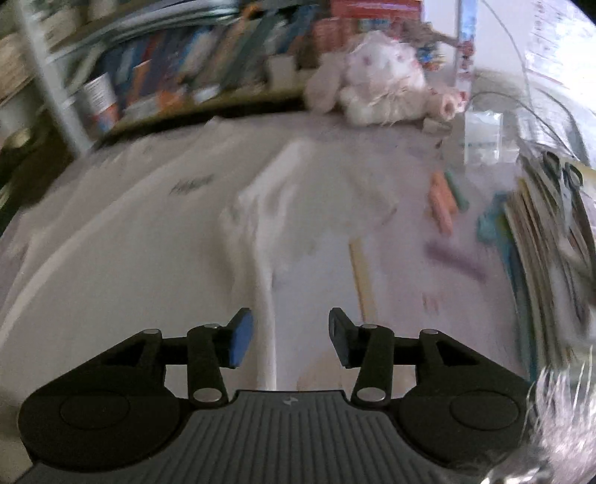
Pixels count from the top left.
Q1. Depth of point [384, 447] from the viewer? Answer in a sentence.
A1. The range from the camera to point [384, 447] is 3.9 centimetres.

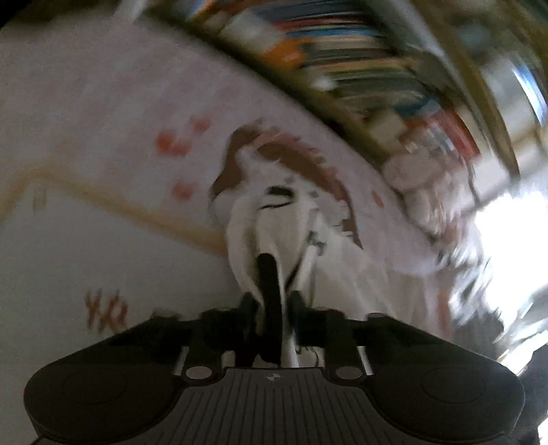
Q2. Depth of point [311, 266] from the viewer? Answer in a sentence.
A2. The range from the camera to point [311, 266] is 17.5 centimetres.

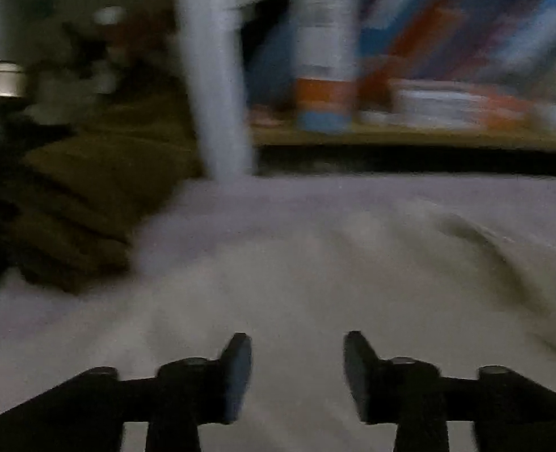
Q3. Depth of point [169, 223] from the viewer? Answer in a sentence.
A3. The range from the camera to point [169, 223] is 37.4 centimetres.

